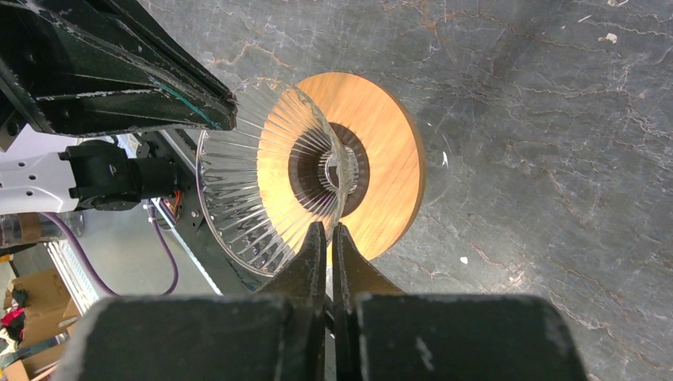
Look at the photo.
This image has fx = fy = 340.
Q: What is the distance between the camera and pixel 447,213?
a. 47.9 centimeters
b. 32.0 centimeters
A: b
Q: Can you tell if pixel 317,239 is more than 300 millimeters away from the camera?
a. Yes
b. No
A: b
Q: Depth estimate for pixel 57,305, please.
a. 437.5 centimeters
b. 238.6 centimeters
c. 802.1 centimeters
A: b
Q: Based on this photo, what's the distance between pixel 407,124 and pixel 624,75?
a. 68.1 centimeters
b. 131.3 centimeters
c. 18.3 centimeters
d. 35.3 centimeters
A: c
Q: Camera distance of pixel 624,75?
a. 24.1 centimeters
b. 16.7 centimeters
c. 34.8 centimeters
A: a
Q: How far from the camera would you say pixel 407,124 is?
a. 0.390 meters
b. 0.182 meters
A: b
